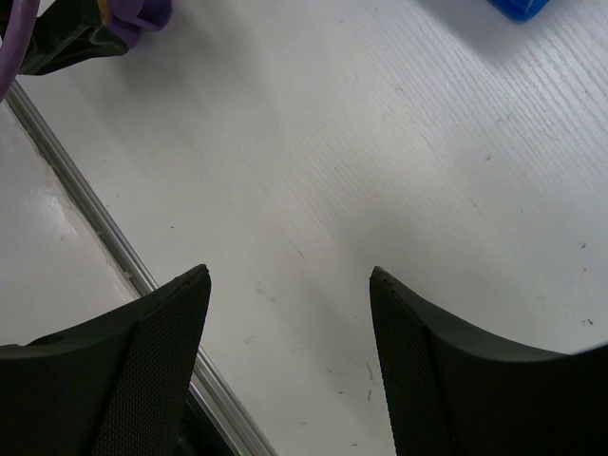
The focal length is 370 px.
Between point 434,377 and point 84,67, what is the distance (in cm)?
43.1

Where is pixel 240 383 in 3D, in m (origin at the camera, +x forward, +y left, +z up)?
(0.369, 0.063, -0.149)

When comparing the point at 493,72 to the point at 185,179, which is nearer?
the point at 493,72

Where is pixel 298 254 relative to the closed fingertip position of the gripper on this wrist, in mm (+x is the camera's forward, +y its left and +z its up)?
(168, -2, -1)

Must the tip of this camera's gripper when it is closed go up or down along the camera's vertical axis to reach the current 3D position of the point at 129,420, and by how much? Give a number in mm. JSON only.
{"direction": "down", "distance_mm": 25}

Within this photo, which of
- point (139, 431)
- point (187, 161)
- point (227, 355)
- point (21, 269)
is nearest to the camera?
point (139, 431)

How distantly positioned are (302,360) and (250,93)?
0.774ft

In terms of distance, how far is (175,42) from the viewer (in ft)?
1.060

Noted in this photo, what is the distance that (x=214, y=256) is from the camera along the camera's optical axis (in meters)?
0.351

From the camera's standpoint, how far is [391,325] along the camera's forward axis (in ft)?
0.366

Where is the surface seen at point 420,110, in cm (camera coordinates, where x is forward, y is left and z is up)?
(25.9, -8.1, 8.6)

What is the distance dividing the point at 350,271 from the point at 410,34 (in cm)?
17.7

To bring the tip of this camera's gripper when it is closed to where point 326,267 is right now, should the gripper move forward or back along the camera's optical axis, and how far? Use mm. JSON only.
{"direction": "forward", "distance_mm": 160}

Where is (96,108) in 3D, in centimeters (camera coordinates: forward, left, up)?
(37.4, 21.1, 12.7)

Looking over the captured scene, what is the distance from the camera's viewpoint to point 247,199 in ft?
1.069

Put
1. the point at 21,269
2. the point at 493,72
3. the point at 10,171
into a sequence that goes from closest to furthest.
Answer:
the point at 493,72
the point at 10,171
the point at 21,269

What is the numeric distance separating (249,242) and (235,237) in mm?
15

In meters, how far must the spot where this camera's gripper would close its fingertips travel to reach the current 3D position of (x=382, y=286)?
0.041

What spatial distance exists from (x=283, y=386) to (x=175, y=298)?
0.886 ft

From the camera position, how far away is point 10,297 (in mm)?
491

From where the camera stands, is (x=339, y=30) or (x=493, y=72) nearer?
(x=493, y=72)

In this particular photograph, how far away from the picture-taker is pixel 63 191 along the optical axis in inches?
16.27

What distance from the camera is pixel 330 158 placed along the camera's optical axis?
29.0 cm

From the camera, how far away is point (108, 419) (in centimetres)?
7.4

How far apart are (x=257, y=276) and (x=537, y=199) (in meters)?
0.226

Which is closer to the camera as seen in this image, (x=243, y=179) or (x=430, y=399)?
(x=430, y=399)

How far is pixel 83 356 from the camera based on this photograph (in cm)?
6.6
